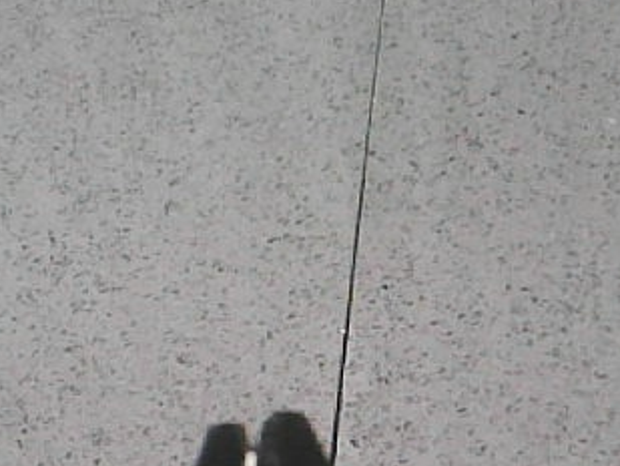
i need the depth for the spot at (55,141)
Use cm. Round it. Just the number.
41

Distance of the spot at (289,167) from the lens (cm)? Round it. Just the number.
40

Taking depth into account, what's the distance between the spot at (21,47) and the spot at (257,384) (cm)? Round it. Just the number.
21

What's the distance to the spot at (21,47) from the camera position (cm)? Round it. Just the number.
45

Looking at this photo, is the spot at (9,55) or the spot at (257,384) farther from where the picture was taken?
spot at (9,55)

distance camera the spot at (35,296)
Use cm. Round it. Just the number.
37

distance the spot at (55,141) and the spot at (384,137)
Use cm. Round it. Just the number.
14

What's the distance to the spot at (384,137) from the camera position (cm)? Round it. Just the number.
40

